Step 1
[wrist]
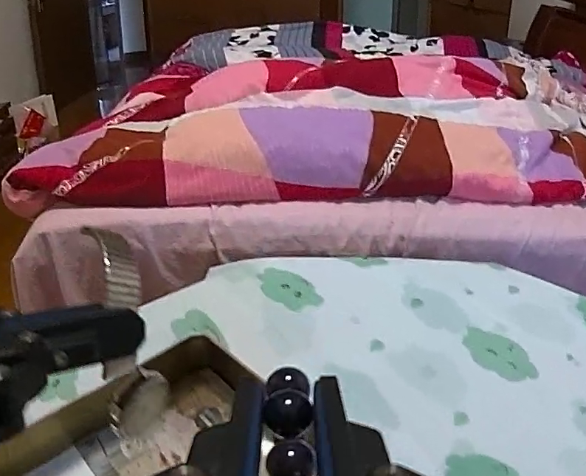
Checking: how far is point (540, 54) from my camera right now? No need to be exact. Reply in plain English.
Estimated at 2161 mm.
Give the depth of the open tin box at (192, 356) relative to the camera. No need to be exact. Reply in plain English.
Around 302 mm.
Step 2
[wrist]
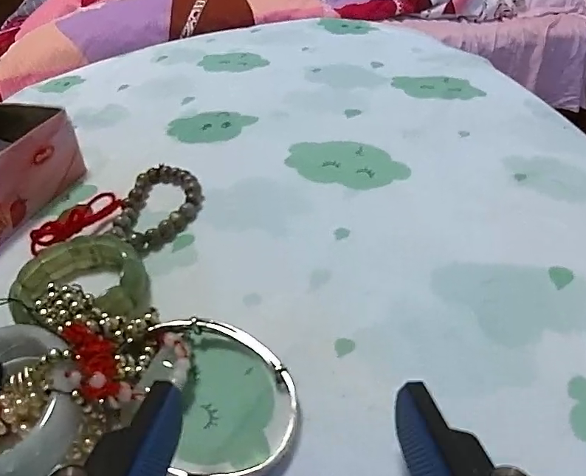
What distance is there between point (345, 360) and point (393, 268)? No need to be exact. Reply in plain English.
Roughly 49 mm.
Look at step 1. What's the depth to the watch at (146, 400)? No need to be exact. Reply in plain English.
188 mm from the camera.
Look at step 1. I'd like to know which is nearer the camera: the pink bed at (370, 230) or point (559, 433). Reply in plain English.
I'd say point (559, 433).
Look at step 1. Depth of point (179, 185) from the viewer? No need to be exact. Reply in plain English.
Roughly 822 mm from the viewpoint.
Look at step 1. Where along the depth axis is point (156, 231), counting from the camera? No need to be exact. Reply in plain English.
Estimated at 802 mm.
